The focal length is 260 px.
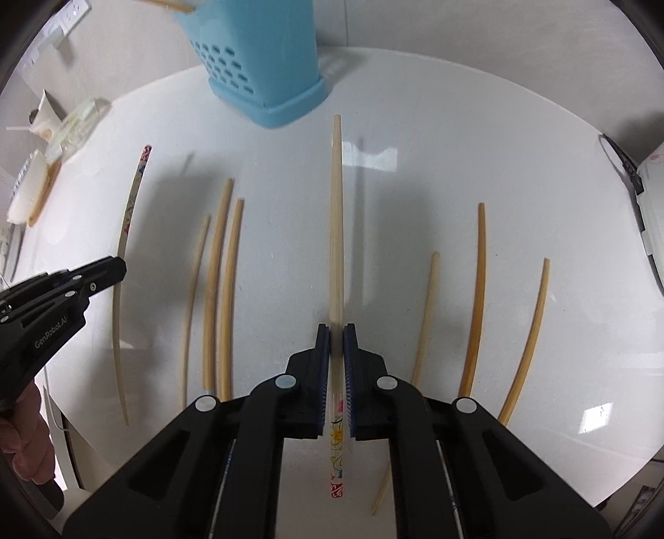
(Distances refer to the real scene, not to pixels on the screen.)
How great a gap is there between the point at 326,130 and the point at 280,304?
0.492 ft

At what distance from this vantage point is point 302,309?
161mm

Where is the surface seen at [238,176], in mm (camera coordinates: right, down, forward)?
(-83, -79, 191)

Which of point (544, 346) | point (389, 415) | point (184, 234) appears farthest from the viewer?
point (184, 234)

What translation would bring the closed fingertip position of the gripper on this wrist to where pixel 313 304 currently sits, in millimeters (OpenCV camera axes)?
(-17, -15, 32)

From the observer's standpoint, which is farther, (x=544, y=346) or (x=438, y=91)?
(x=438, y=91)

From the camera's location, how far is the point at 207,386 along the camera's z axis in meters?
0.15

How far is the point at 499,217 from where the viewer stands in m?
0.17

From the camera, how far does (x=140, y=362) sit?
0.513 ft

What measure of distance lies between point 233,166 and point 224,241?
7.0 centimetres

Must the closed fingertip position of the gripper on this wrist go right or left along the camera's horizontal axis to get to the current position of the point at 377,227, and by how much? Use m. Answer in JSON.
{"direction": "right", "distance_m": 0.025}

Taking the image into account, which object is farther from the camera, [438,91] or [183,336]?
[438,91]

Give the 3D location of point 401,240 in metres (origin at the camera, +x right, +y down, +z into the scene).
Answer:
(0.042, -0.020, 0.168)

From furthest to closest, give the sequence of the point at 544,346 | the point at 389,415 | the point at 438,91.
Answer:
1. the point at 438,91
2. the point at 544,346
3. the point at 389,415

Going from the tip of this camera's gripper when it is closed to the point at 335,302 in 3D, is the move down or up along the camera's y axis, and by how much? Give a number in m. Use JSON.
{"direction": "up", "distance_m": 0.020}

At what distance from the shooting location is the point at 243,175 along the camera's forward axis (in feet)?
0.63

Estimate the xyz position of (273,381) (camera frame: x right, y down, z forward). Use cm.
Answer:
(-2.2, 3.7, 7.8)

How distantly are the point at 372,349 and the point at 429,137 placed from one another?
178 millimetres

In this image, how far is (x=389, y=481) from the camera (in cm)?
12.6

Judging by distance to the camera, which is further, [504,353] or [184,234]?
[184,234]

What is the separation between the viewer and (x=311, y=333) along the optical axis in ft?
0.51

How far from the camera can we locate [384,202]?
0.18 meters

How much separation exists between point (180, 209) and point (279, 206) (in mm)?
95

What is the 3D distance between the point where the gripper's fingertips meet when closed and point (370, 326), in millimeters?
32

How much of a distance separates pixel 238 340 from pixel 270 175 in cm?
12.7

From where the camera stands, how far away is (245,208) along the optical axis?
0.598 feet

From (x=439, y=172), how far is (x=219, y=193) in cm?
17.8
